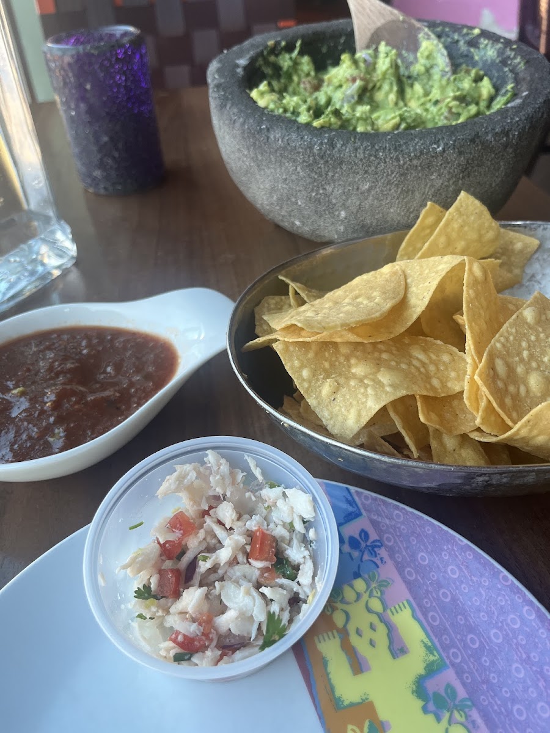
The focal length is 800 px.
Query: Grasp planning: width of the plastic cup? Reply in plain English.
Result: 7.8 cm wide.
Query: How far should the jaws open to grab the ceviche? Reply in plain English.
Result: Something like 6.0 cm.
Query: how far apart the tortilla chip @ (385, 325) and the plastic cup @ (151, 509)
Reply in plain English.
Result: Estimated: 10.6 cm.
